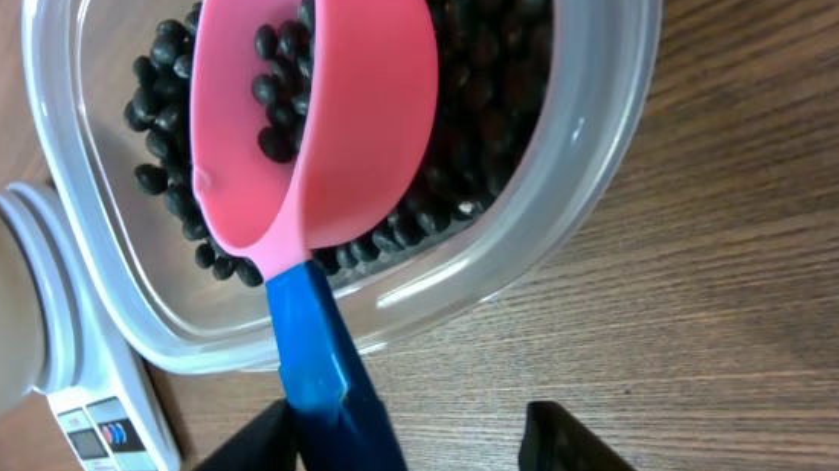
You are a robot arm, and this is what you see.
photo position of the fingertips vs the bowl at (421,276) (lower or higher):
lower
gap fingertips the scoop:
2.4 in
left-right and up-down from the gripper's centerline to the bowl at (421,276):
right by 0.0 in, up by 1.3 in
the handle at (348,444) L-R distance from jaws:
left by 0.4 in
